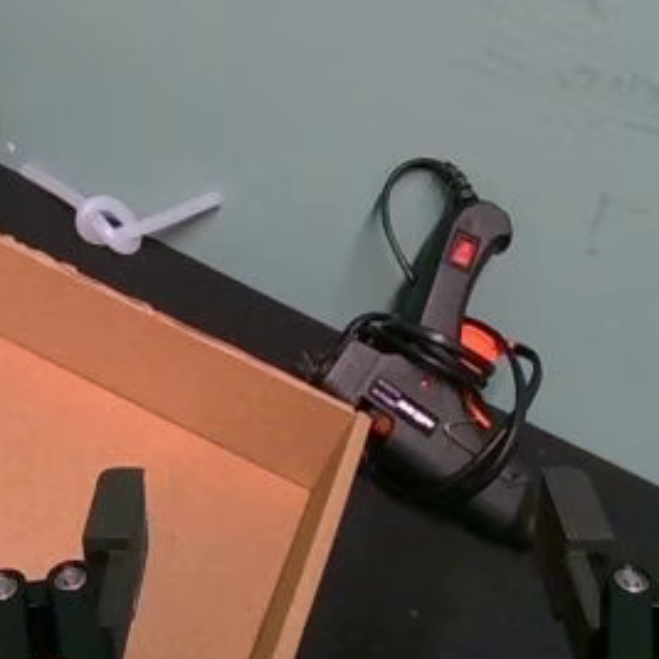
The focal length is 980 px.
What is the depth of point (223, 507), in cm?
33.1
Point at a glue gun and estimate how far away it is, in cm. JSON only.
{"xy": [445, 381], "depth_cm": 35.9}
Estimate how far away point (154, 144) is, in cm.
43.8
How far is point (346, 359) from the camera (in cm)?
35.6
